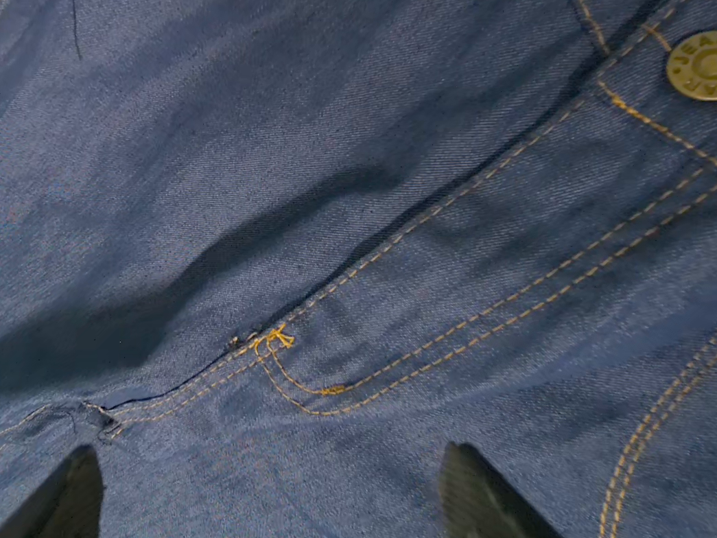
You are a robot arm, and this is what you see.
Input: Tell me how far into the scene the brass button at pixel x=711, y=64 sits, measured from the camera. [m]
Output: Close to 0.16 m.
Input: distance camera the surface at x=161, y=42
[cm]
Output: Around 20 cm.
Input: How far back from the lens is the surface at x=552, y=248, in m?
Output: Approximately 0.17 m.
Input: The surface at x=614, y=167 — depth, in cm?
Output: Maybe 17 cm.
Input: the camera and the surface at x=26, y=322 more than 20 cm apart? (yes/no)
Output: yes
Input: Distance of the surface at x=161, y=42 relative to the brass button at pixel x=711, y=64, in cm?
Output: 20 cm or so.
